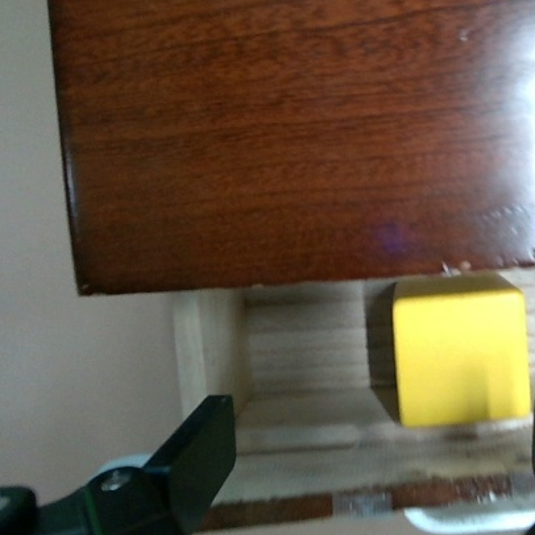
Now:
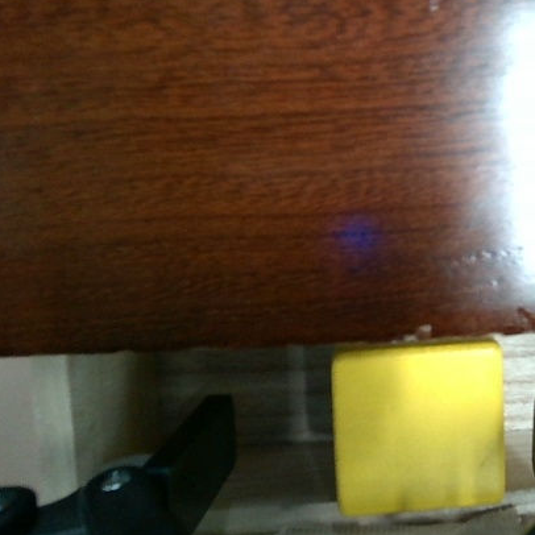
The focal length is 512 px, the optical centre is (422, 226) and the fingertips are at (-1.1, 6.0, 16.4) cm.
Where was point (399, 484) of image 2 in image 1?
[446, 403]
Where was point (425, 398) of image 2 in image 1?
[465, 334]
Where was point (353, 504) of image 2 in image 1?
[412, 419]
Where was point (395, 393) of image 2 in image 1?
[442, 330]
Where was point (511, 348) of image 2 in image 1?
[534, 306]
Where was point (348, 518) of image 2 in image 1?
[408, 434]
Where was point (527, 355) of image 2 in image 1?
out of view
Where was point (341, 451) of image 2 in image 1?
[401, 376]
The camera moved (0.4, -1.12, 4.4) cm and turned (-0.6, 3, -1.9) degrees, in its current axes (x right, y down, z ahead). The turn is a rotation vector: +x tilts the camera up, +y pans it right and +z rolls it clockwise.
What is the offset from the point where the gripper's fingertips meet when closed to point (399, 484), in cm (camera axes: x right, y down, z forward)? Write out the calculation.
Match in image 1: (446, 403)
Lens distortion: small
Corrected for the turn = (446, 403) rotated by (0.6, -3, 1.9) degrees = (413, 397)
Shift in y = 397 - 484 = -87 px
Pixels from centre = 397 - 226 = 171 px
Depth = (focal length * move down - pixels from centre * move ahead) / shift = (512 * (-1.12) - 171 * 4.4) / (-87) = (-573.44 - 752.4) / (-87) = -1325.84 / (-87) = 15.2 cm
Right of the camera = (x - centre x) * depth / focal length = (399 - 422) * 15.2 / 512 = -0.7 cm
Down from the camera = (y - centre y) * depth / focal length = (484 - 226) * 15.2 / 512 = 7.7 cm
From the fingertips = (right, down, depth) - fingertips = (-0.7, 7.7, 15.2) - (-1.1, 6.0, 16.4) = (0.4, 1.7, -1.2) cm
Between the fingers? maybe
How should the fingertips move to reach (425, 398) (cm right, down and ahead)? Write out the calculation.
Match in image 1: (465, 334)
Lens distortion: small
Corrected for the turn = (465, 334) rotated by (0.6, -3, 1.9) degrees = (435, 329)
Shift in y = 329 - 398 = -69 px
Pixels from centre = 329 - 226 = 103 px
Depth = (focal length * move down - pixels from centre * move ahead) / shift = (512 * (-1.12) - 103 * 4.4) / (-69) = (-573.44 - 453.2) / (-69) = -1026.64 / (-69) = 14.9 cm
Right of the camera = (x - centre x) * depth / focal length = (425 - 422) * 14.9 / 512 = 0.1 cm
Down from the camera = (y - centre y) * depth / focal length = (398 - 226) * 14.9 / 512 = 5.0 cm
From the fingertips = (right, down, depth) - fingertips = (0.1, 5.0, 14.9) - (-1.1, 6.0, 16.4) = (1.2, -1.0, -1.5) cm
Between the fingers? maybe
